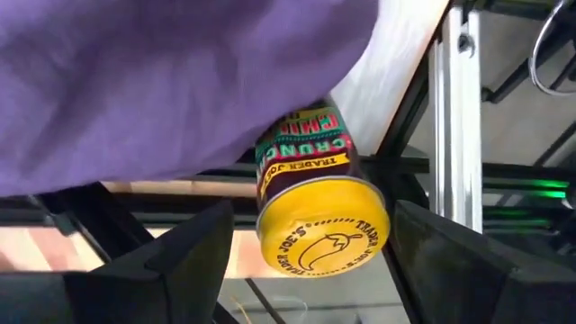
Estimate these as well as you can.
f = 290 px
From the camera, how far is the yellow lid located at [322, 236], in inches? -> About 4.6 inches from the camera.
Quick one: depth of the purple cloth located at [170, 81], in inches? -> 4.4 inches from the camera.
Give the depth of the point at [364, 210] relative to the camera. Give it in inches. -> The camera is 4.5 inches from the point at [364, 210].
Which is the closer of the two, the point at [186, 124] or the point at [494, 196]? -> The point at [186, 124] is closest.
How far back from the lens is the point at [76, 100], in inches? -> Approximately 4.3 inches.
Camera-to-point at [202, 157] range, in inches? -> 5.1 inches or so.
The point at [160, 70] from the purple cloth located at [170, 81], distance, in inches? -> About 0.2 inches apart.
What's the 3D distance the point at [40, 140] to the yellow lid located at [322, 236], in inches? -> Looks like 4.6 inches.
